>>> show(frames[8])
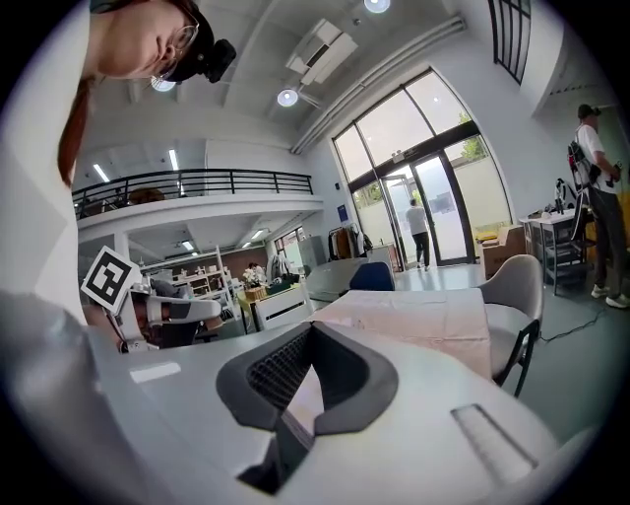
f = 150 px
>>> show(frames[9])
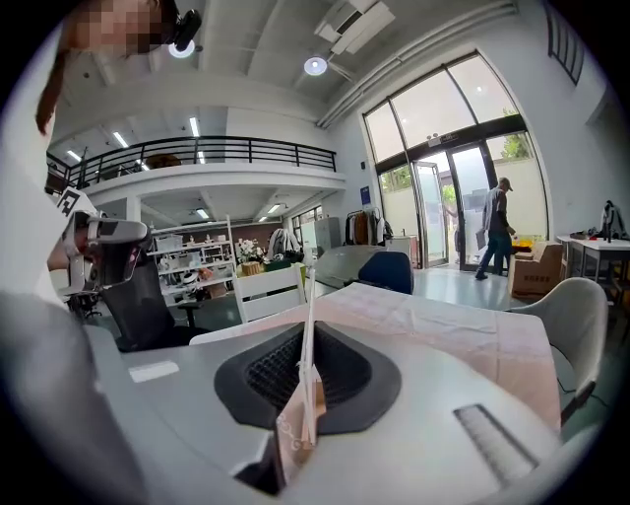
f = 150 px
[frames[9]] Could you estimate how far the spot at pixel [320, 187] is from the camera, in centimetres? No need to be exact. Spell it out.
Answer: three hundred ninety centimetres
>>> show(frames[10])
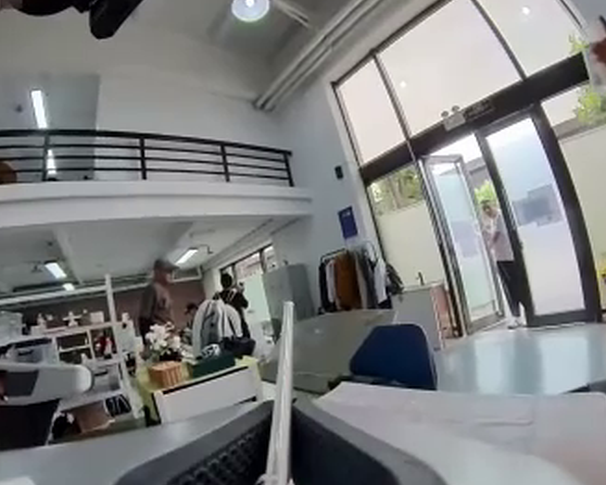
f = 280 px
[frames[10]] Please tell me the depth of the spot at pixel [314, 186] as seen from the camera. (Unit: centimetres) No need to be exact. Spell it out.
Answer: four hundred eighty-eight centimetres
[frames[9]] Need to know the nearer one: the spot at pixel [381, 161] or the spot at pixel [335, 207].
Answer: the spot at pixel [381, 161]
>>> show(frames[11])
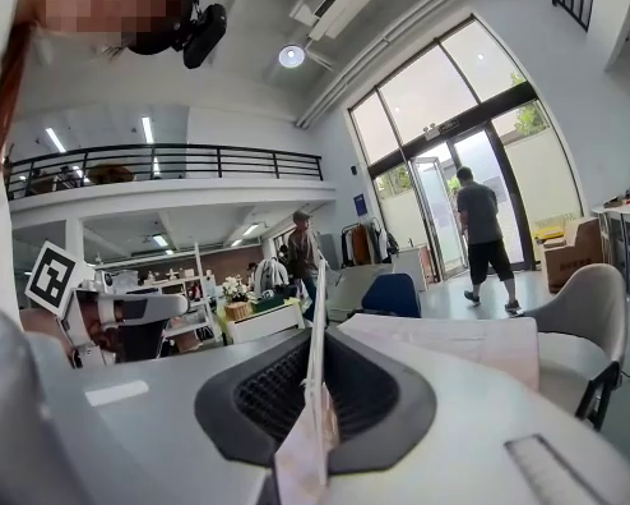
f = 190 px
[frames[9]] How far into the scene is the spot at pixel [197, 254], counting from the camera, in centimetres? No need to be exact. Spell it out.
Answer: two hundred seventy-six centimetres
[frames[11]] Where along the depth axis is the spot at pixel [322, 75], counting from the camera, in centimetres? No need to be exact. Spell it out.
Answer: three hundred ninety-nine centimetres
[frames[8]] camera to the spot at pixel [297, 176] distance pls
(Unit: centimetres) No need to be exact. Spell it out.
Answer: four hundred seventy-two centimetres
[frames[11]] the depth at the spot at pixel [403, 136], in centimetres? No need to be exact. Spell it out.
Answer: three hundred thirty centimetres
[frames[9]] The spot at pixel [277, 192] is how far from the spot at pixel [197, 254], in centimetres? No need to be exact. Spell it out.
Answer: two hundred sixty-five centimetres
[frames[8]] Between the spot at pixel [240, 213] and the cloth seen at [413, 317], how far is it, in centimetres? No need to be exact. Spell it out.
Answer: three hundred sixty-five centimetres
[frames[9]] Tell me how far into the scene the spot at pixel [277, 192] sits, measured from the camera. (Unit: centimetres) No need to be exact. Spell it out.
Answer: four hundred four centimetres
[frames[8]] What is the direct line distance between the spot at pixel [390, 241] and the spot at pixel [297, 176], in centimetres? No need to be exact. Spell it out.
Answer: three hundred fifty-eight centimetres
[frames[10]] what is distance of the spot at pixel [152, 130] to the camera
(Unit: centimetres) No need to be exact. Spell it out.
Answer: three hundred eighty-eight centimetres
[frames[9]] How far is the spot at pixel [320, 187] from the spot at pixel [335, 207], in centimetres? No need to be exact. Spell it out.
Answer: one hundred twelve centimetres
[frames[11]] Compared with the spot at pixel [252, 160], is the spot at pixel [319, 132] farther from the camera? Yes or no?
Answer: yes
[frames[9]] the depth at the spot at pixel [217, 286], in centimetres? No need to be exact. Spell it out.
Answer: three hundred twenty-two centimetres
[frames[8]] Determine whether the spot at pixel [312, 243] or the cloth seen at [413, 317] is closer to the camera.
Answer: the cloth seen at [413, 317]
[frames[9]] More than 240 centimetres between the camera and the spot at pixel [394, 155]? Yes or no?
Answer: yes
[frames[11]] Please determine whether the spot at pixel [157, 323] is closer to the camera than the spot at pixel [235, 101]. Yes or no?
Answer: yes
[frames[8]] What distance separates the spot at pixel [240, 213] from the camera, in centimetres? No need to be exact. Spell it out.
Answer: three hundred twenty-three centimetres
